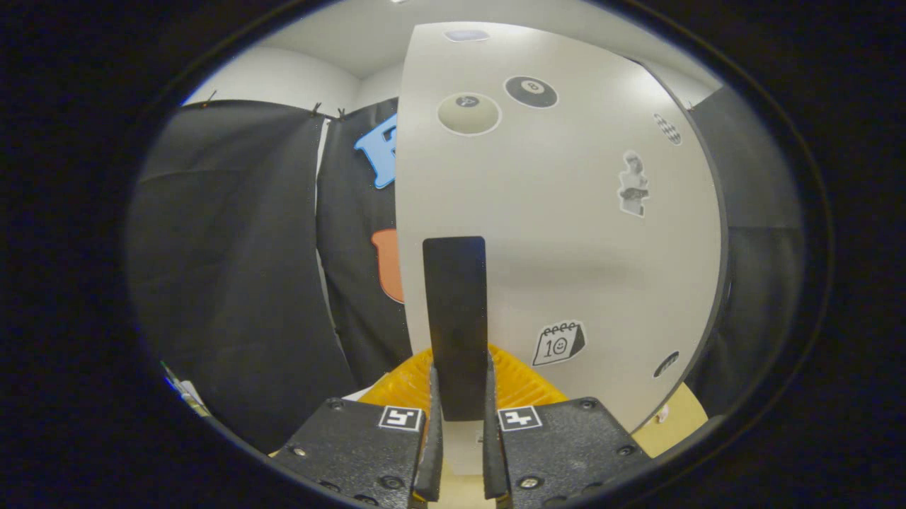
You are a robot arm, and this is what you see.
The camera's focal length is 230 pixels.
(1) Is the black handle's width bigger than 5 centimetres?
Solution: no
